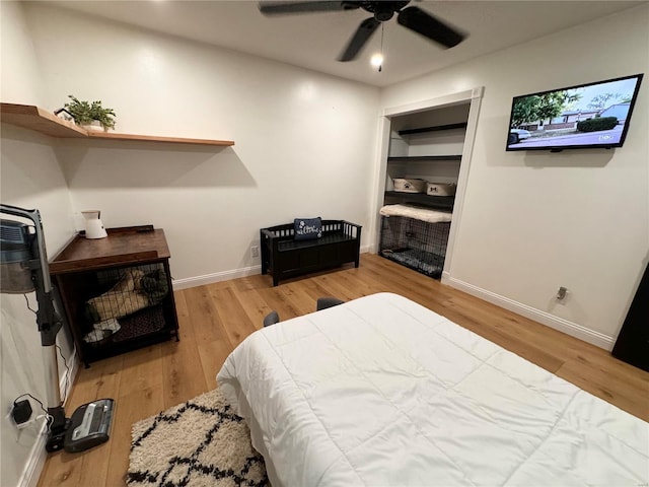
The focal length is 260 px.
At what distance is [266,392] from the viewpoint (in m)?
1.02

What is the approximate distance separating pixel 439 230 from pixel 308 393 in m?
3.69

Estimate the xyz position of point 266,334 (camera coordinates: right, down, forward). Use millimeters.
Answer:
(-292, 454, 1282)

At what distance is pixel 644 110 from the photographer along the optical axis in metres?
1.87

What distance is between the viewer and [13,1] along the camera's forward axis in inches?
70.2

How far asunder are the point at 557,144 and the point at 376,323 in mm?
2318

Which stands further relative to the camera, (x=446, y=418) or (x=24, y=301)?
(x=24, y=301)

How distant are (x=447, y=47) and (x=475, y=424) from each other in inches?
93.1

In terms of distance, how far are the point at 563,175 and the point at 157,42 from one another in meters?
3.92

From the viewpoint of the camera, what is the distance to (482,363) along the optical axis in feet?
3.73

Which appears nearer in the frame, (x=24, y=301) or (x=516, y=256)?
(x=24, y=301)

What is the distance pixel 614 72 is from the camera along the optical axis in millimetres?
1969

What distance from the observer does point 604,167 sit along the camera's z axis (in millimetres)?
2072

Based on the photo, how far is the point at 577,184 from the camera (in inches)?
87.4

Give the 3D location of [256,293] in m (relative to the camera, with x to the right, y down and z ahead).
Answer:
(-0.79, 0.58, 2.96)

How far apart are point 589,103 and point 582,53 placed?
455mm

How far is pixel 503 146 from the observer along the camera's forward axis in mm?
2637

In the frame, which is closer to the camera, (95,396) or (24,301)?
(24,301)

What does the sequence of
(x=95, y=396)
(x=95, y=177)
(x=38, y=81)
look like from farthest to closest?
1. (x=95, y=177)
2. (x=38, y=81)
3. (x=95, y=396)

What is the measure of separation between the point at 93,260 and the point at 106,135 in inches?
44.9

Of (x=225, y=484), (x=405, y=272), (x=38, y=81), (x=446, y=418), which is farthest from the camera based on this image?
(x=405, y=272)

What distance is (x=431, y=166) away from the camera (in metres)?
4.09

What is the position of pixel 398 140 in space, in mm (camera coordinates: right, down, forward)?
(1193, -1671, 4160)
